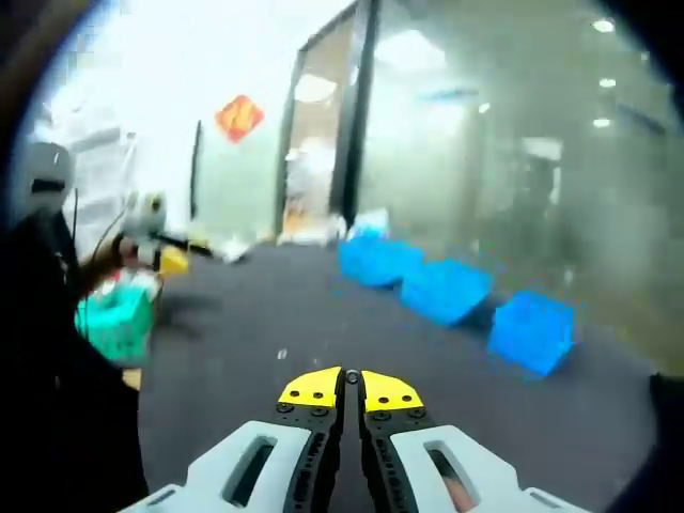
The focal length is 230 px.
**In terms of depth, which comes first from the camera: the spot at pixel (383, 403) or the spot at pixel (514, 379)? Answer in a sentence.**
Looking at the spot at pixel (383, 403) and the spot at pixel (514, 379), what sits nearer the lens is the spot at pixel (383, 403).

**In terms of depth, which comes first from the camera: the spot at pixel (292, 207) or the spot at pixel (242, 423)? Answer in a sentence.**
Looking at the spot at pixel (292, 207) and the spot at pixel (242, 423), what sits nearer the lens is the spot at pixel (242, 423).

**In terms of depth, which comes first from the camera: the spot at pixel (416, 98) or the spot at pixel (404, 375)? Answer in a sentence.**
Looking at the spot at pixel (416, 98) and the spot at pixel (404, 375), what sits nearer the lens is the spot at pixel (404, 375).

**At what distance from the camera does the spot at pixel (296, 165) appear in cm? Answer in a sentence.**
In this image, the depth of the spot at pixel (296, 165) is roughly 161.6cm.

**What is the distance between the spot at pixel (296, 165) and the spot at pixel (383, 403), measured point to point in cm? Answer in a sentence.**
From the spot at pixel (296, 165) to the spot at pixel (383, 403) it is 180.7cm.

